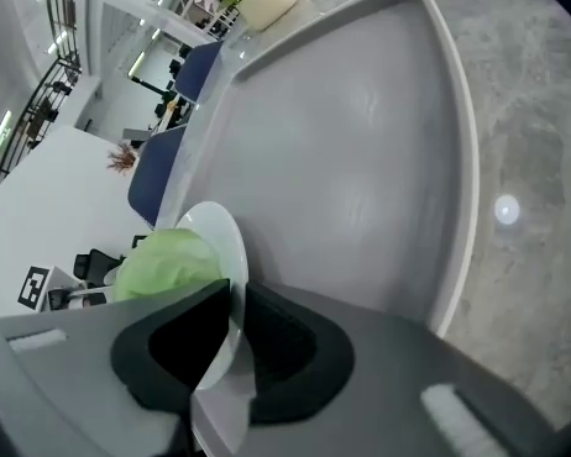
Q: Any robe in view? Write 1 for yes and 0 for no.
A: 0
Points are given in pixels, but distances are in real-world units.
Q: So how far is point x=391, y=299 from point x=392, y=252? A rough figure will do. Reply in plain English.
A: approx 0.02 meters
